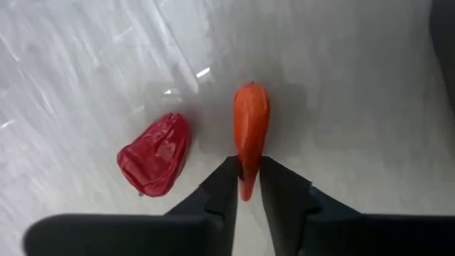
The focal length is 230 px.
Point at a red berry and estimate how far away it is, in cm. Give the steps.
Position in the image: (157, 152)
Edge pixels: (129, 183), (190, 132)
Span in pixels = sqrt((190 - 129)^2 + (183 - 132)^2) = 80 px
Physical span: about 3.5 cm
Depth = focal length * physical span / span in pixels = 230 * 3.5 / 80 = 10.1 cm
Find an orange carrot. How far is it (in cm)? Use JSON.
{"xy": [250, 131], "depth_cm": 9.5}
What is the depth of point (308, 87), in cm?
10.5
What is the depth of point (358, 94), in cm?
10.5
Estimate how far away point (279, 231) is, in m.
0.081
